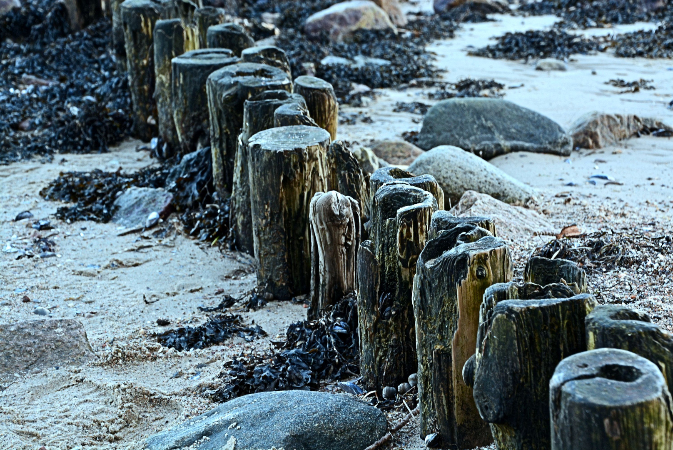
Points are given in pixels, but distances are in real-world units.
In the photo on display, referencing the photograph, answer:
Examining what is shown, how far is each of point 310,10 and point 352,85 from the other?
240 inches

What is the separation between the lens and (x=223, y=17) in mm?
8531

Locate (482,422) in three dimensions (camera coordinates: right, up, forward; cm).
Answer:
(59, -79, 251)

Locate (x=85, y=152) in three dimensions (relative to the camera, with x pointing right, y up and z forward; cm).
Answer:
(-331, 96, 824)

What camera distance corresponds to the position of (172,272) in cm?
515

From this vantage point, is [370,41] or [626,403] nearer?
[626,403]

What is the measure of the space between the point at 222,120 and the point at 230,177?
1.84ft

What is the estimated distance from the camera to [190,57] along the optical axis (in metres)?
6.66

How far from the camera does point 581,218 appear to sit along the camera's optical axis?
526cm

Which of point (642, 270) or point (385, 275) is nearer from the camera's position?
point (385, 275)

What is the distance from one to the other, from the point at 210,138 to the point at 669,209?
14.8 ft

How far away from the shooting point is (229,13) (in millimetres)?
15625

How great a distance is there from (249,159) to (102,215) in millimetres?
2534

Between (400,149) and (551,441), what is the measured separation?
563 cm

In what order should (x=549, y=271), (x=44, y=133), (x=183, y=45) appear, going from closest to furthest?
1. (x=549, y=271)
2. (x=183, y=45)
3. (x=44, y=133)

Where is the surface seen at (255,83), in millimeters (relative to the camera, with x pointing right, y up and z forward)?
(-713, 1247, 5527)

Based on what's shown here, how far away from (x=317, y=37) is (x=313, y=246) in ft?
34.8

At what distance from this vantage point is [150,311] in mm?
4512

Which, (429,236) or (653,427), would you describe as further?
(429,236)

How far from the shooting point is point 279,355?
11.9 ft

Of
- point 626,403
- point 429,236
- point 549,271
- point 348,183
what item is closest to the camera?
point 626,403

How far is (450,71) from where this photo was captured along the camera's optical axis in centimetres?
1153

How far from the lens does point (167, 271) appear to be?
5.18 metres
